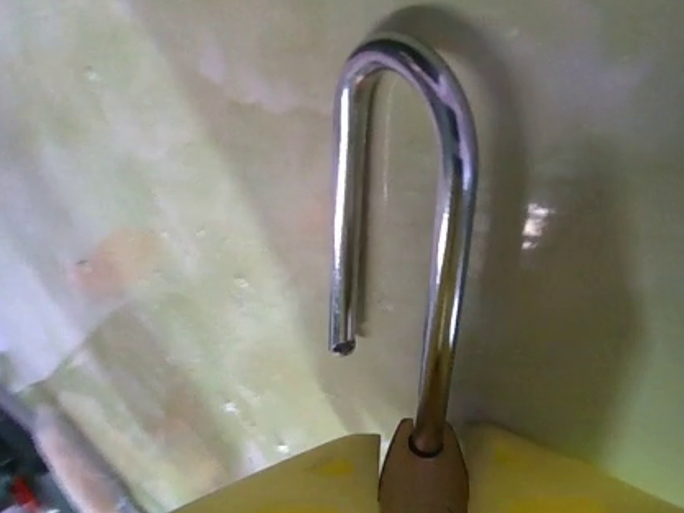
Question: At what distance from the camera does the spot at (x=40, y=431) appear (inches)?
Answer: The depth of the spot at (x=40, y=431) is 12.3 in.

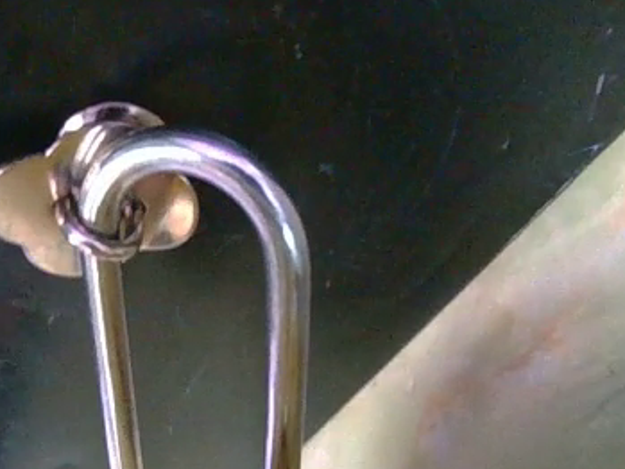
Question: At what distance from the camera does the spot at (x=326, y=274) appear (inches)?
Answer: The depth of the spot at (x=326, y=274) is 3.8 in.

